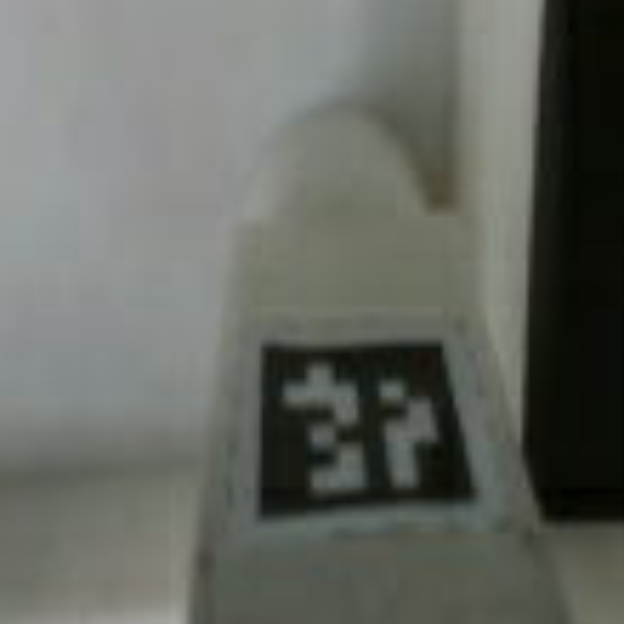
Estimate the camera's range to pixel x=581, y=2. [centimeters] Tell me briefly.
14.2 cm from the camera.
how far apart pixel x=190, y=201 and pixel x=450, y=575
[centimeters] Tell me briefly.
Roughly 8.3 cm in a straight line.
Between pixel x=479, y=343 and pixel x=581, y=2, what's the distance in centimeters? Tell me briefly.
Around 6.3 cm, point to point.
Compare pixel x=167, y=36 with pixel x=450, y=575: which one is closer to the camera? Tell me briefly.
Pixel x=450, y=575, by the look of it.
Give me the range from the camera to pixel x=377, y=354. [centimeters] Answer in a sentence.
It's 9.2 cm away.
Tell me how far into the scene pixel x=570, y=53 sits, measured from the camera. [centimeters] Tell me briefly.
Roughly 14.4 cm from the viewpoint.
